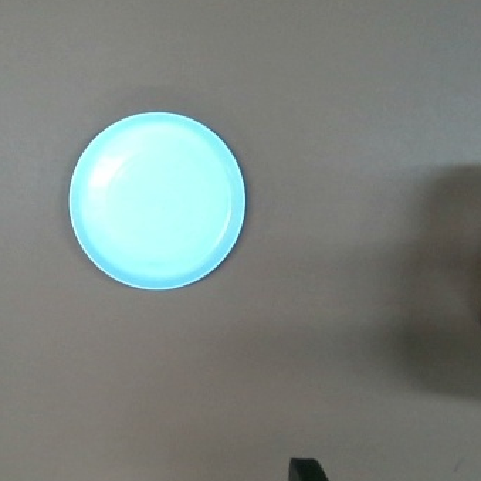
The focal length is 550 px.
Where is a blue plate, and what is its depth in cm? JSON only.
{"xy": [158, 186], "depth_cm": 58.4}
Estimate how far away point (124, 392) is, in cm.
62.6
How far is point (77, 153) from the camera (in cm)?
58.9
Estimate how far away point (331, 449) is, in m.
0.63
